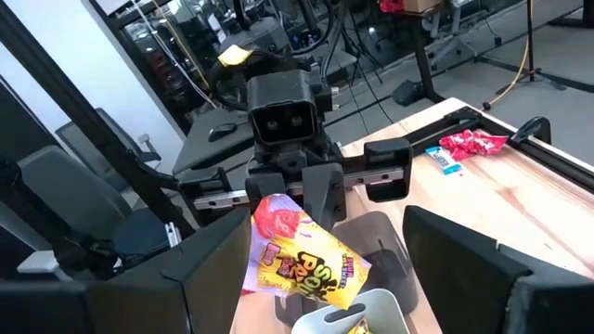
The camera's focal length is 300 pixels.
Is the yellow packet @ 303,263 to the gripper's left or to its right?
left

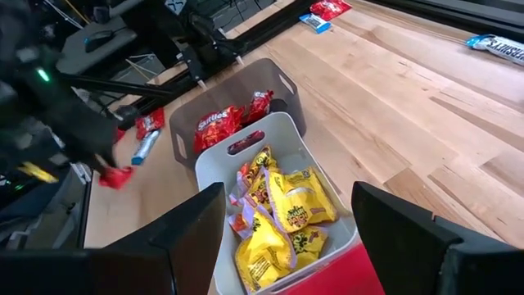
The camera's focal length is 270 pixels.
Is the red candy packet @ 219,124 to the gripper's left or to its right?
left

